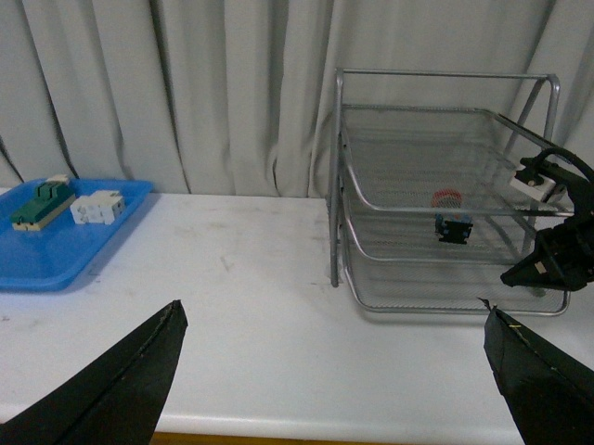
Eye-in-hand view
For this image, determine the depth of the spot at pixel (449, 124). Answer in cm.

~64.5cm

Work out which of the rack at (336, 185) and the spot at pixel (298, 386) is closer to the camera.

The spot at pixel (298, 386)

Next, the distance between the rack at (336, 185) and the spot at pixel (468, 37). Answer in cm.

~33.3cm

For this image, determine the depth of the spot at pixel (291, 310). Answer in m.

~0.469m

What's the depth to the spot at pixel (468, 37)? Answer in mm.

~574mm

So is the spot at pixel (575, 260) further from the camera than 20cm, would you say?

Yes

